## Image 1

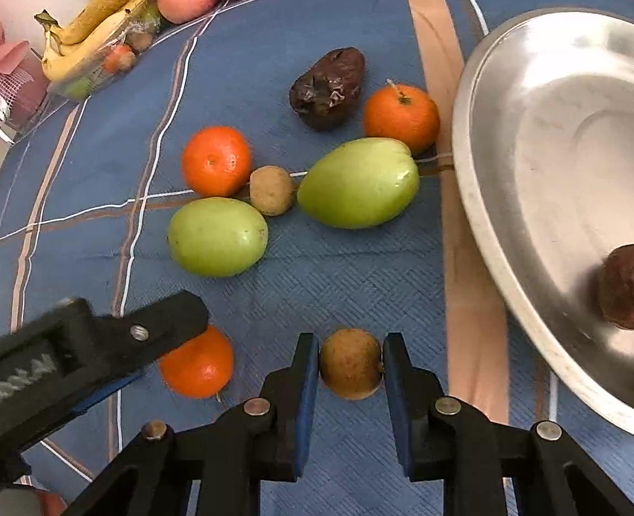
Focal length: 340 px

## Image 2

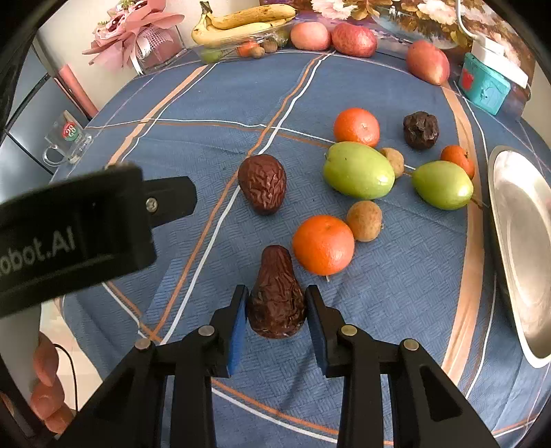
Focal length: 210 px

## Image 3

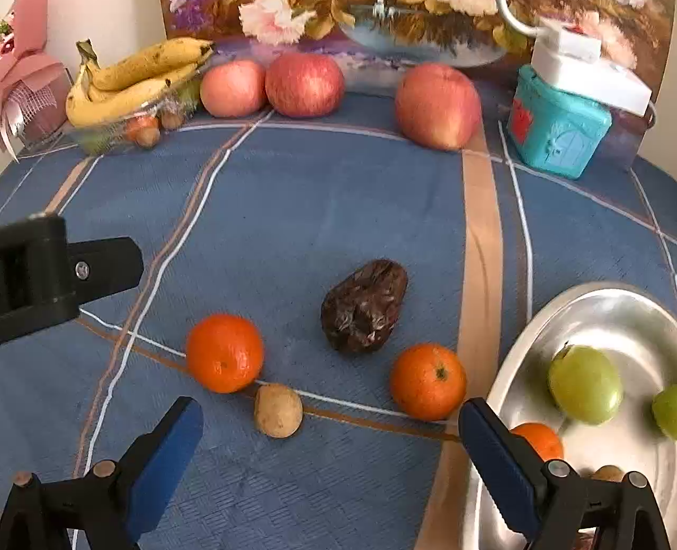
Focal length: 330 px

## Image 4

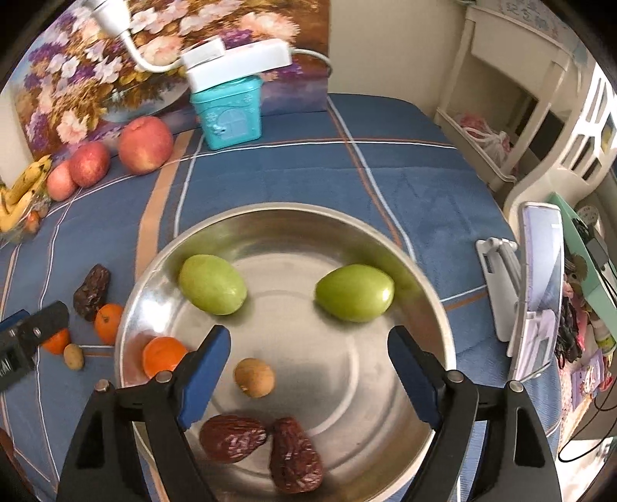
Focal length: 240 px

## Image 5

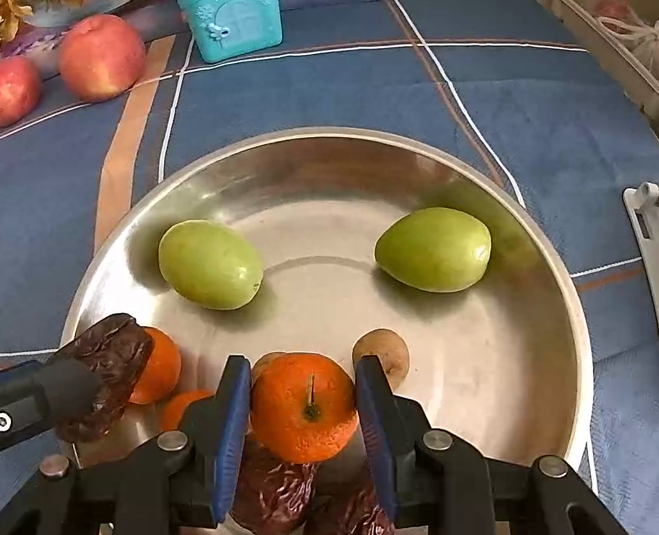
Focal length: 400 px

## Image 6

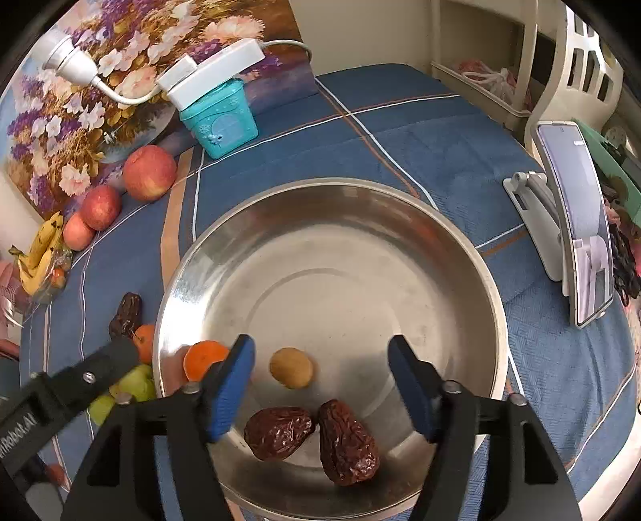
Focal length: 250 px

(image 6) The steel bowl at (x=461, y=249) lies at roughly 13.2 cm from the camera.
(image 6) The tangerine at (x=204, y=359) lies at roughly 14.1 cm from the camera.
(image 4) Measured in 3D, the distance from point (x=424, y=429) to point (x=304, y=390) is 8.7 cm.
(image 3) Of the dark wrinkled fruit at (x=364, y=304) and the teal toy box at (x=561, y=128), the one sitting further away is the teal toy box.
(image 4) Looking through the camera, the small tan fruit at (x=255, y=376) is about 13.0 cm away.
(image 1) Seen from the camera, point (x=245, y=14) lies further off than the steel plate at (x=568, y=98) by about 11.6 cm.
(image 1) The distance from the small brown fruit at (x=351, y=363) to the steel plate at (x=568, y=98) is 17.8 cm.
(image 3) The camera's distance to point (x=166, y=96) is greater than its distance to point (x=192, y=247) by 5.1 cm.
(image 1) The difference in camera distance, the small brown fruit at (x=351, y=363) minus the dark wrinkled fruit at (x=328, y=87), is -4.2 cm.
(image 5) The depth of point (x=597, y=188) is 20.9 cm.
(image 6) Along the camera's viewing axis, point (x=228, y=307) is 18.0 cm out.
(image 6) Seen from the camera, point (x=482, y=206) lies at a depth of 17.2 cm.
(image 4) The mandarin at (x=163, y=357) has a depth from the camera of 12.5 cm.
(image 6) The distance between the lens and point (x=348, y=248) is 17.9 cm.
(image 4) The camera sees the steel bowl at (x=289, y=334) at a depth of 16.4 cm.
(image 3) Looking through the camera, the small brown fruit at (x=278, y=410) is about 13.2 cm away.
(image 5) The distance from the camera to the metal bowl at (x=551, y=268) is 15.3 cm.
